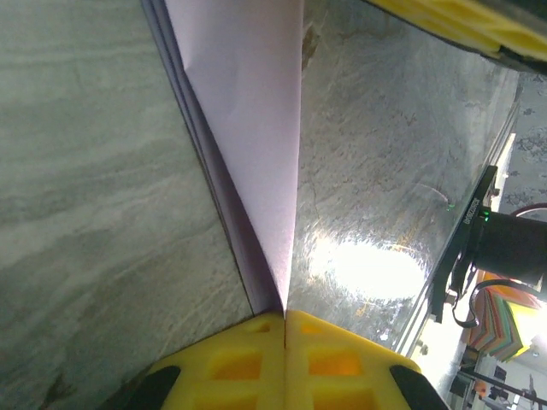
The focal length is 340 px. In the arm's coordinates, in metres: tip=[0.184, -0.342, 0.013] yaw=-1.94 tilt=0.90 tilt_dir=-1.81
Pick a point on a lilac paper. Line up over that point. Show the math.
Lilac paper: at (240, 46)
Going straight down, the gripper lands at: (269, 324)
Error right in the image ≈ -0.009 m
Error up in the image ≈ 0.071 m
Image right, in the arm's axes = (cos(yaw), sin(yaw)) = (cos(-1.94), sin(-1.94)) = (-0.361, -0.933)
Image up, in the arm's axes = (-sin(yaw), cos(yaw)) = (0.933, -0.361)
Move = error right × image right + error up × image up = -0.009 × (-0.361, -0.933) + 0.071 × (0.933, -0.361) = (0.069, -0.017) m
New position = tip + move = (0.184, -0.342) + (0.069, -0.017) = (0.253, -0.359) m
Distance to move = √(0.069² + (-0.017)²) = 0.071 m
Lined up to begin with (within 0.02 m)? 0.071 ≥ 0.02, so no
